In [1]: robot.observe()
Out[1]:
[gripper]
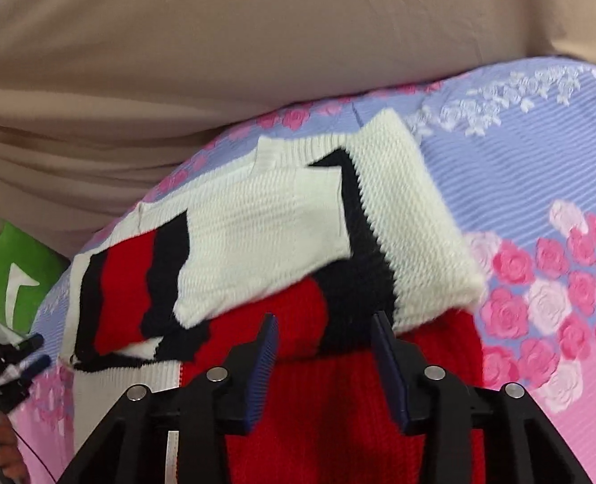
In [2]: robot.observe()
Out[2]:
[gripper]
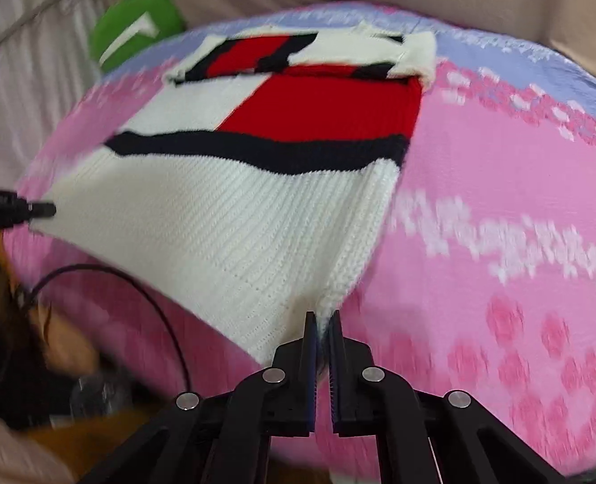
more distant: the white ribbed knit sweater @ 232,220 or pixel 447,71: pixel 447,71
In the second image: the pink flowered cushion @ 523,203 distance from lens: 21.1 cm
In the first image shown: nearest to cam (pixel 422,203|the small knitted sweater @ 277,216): pixel 422,203
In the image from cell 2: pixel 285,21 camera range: 49.0 cm
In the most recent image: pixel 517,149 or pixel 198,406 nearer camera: pixel 198,406
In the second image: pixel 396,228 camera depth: 22.6 cm
